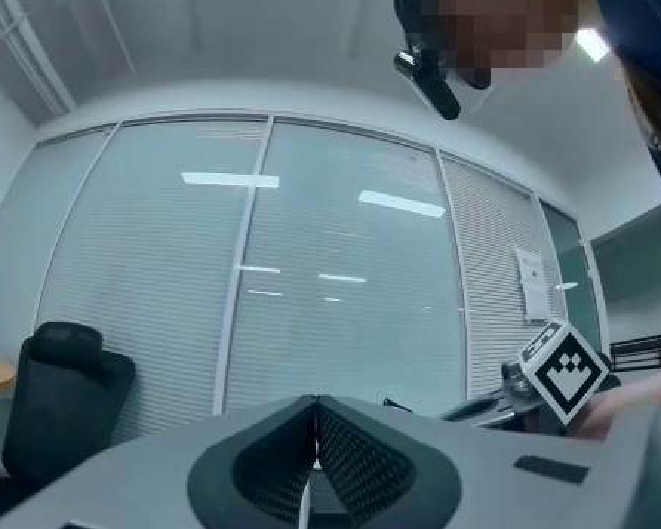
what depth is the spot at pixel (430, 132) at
151.3 cm or so.
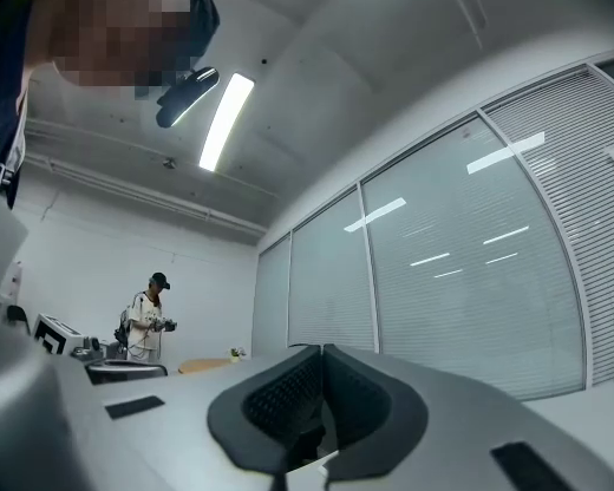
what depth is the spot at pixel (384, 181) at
129.4 cm or so.
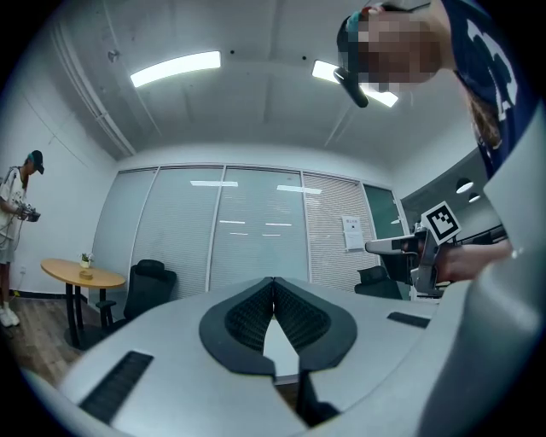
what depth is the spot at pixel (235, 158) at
175.0 cm or so.
